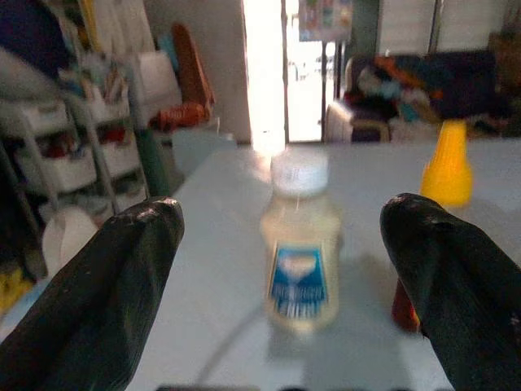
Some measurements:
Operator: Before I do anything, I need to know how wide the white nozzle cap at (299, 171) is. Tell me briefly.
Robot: Around 3.9 centimeters, I'd say.
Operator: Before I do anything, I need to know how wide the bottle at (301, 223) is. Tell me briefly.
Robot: Just about 5.5 centimeters.
